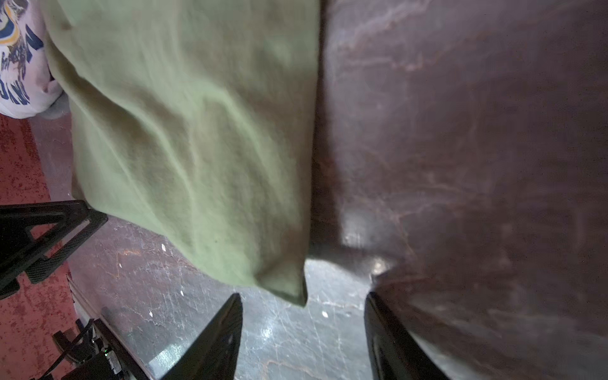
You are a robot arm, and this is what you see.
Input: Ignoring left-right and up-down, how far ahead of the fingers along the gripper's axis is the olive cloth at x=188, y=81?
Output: about 50 millimeters
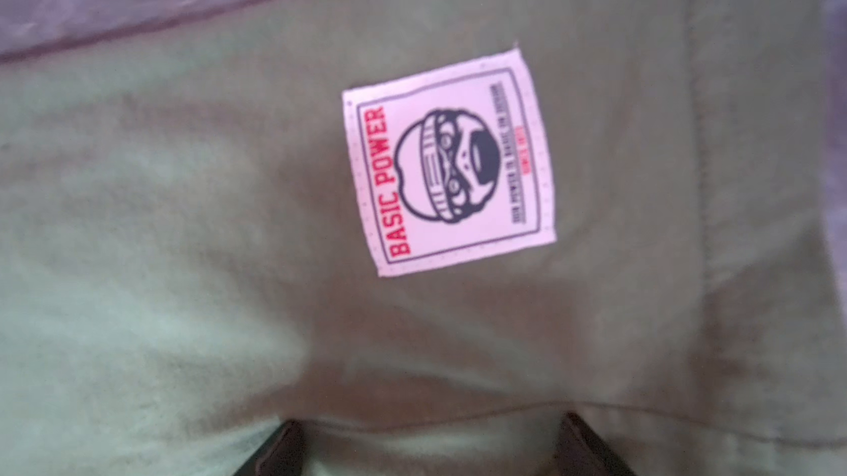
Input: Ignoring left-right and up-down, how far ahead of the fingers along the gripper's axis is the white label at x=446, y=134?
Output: about 29 millimeters
